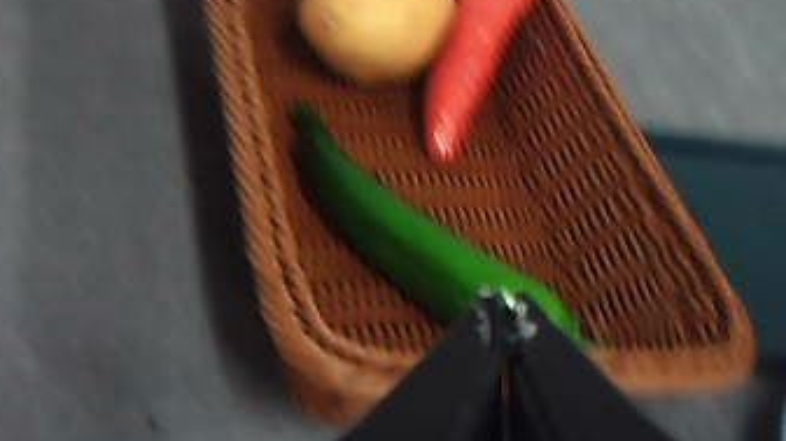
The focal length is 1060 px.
* **the yellowish potato depth along approach from fingertips:** 0.344m
* **fingertip distance (the orange carrot):** 0.390m
* **side offset from the jaws to the yellowish potato:** 0.058m to the left
* **the pepper left or right of hand:** left
* **forward distance from the jaw tips along the approach axis to the pepper:** 0.257m
